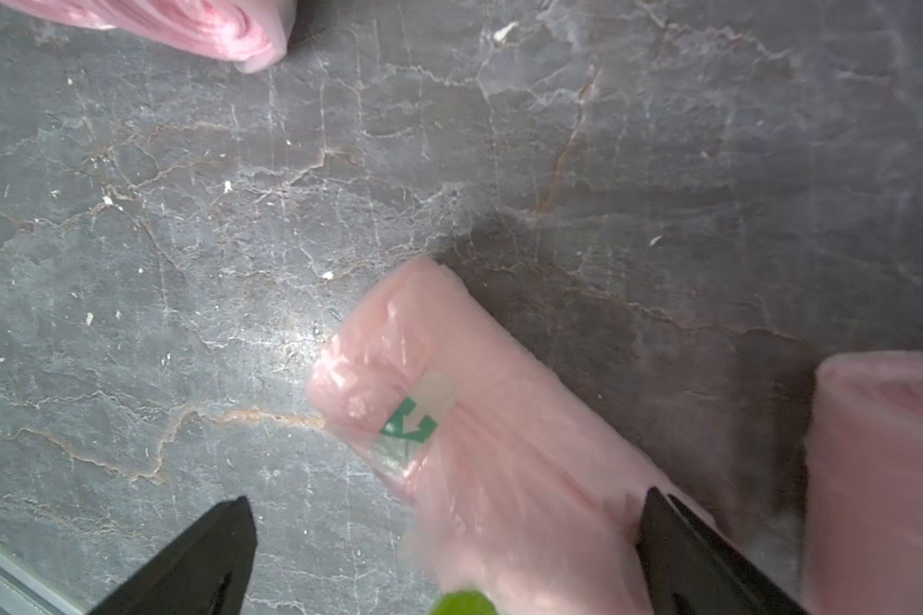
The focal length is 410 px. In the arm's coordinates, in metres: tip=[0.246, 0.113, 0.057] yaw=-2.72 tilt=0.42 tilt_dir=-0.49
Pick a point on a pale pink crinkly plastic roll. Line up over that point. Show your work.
Pale pink crinkly plastic roll: at (205, 1)
Where the gripper would land: (447, 522)
Error right in the image ≈ -0.071 m
Error up in the image ≈ 0.124 m
Image right, in the arm's axes = (cos(yaw), sin(yaw)) = (cos(-2.72), sin(-2.72)) = (-0.912, -0.409)
Image up, in the arm's axes = (-sin(yaw), cos(yaw)) = (0.409, -0.912)
Move = error right × image right + error up × image up = -0.071 × (-0.912, -0.409) + 0.124 × (0.409, -0.912) = (0.115, -0.084) m
Target = tip + move = (0.246, 0.113) + (0.115, -0.084) = (0.361, 0.029) m
Length of the move = √(0.115² + (-0.084)²) = 0.142 m
Lined up before moving (within 0.02 m)? 0.142 ≥ 0.02, so no
